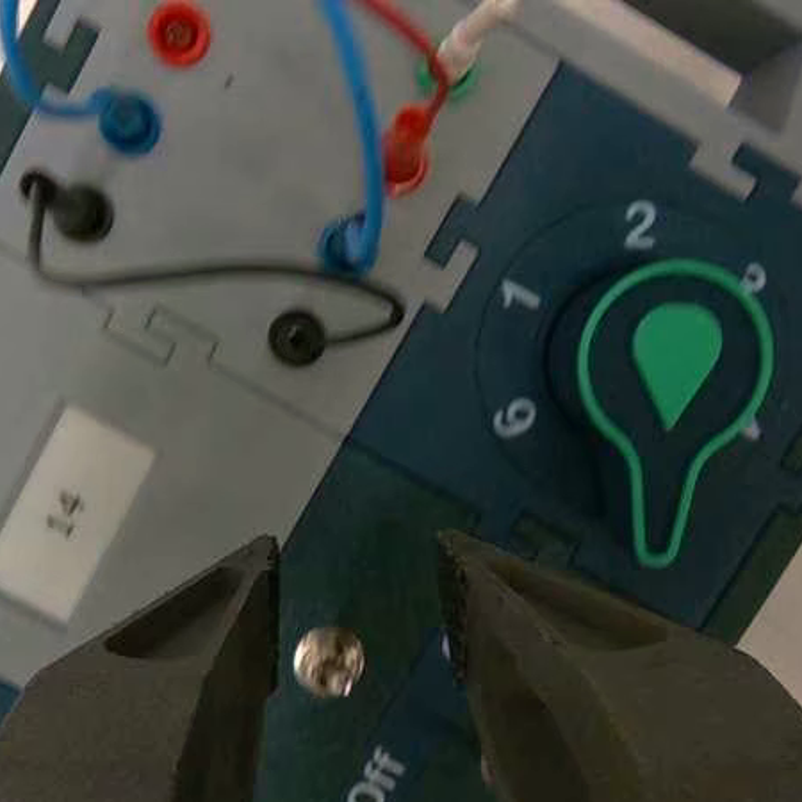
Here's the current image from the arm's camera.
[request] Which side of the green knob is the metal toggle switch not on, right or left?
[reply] right
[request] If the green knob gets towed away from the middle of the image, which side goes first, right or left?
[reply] right
